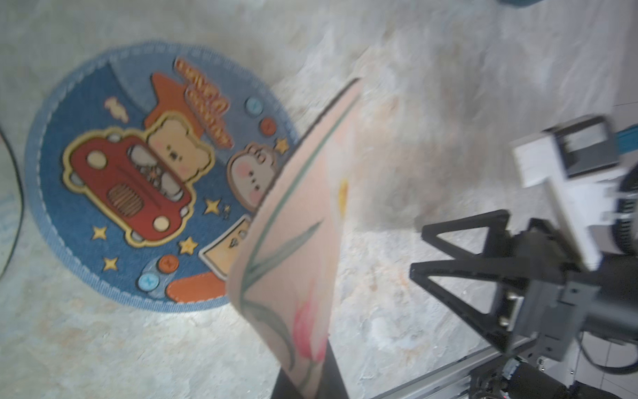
- Depth comparison between the spot at pixel 423,376 and the spot at pixel 181,236: which is farther? Answer in a sentence.
- I'd go with the spot at pixel 423,376.
- Distance from the spot at pixel 52,65 to the spot at pixel 423,376? In mm, please. Tell me briefly.
- Approximately 449 mm.
- The spot at pixel 52,65 vs the spot at pixel 573,170: is the first one farther from the camera?
- No.
- From the camera, how far is the spot at pixel 49,50? In mm, please. Tell me briefly.
- About 124 mm from the camera.
- Could you estimate how far the spot at pixel 73,128 is from the camera? In mm, please. Tell me briefly.
- Estimated at 132 mm.
- Tell me how far it is between the spot at pixel 162,229 and the spot at pixel 49,50. In mm, please. Tell me briefly.
- approx 109 mm
- In the actual world, the spot at pixel 73,128 is how far from the spot at pixel 573,170? In mm, please. Tell me briefly.
- 317 mm
